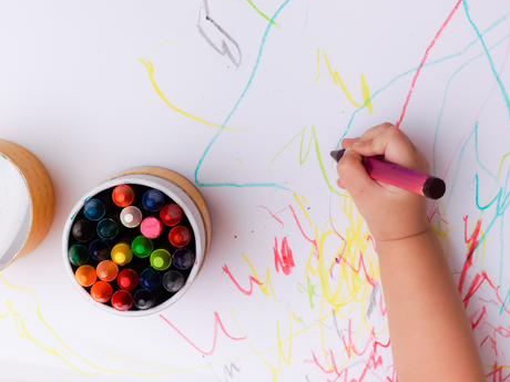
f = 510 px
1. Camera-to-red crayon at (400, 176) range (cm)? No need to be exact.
36cm
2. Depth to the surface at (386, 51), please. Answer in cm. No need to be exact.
44cm
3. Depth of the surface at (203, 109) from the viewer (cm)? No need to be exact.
45cm
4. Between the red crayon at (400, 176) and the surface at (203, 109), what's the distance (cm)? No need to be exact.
18cm
